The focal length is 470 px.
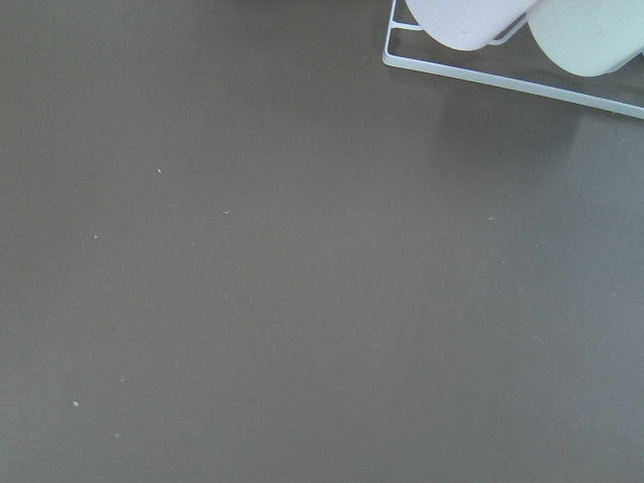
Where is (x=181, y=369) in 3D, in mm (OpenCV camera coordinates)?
(-103, 92, 343)

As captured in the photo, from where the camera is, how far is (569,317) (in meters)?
0.351

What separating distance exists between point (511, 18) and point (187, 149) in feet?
0.766

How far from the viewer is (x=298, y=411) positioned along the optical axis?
1.126ft

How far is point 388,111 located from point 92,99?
22.4 centimetres

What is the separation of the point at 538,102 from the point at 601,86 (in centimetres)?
5.0

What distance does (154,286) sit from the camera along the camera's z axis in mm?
346

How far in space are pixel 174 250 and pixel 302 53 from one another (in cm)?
17.7

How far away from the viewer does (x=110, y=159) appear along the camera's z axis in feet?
1.149

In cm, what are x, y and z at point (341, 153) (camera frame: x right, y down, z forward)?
(1.4, -6.9, 35.4)

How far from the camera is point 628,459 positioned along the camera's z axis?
0.346 metres

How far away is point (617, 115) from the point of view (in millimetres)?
359

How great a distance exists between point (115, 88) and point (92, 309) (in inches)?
6.56

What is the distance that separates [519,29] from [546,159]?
0.102 m

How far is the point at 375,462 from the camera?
342mm

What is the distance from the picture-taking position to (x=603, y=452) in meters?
0.346

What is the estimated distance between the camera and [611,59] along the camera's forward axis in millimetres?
291

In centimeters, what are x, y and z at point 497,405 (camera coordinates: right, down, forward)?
(13.0, 11.9, 34.6)
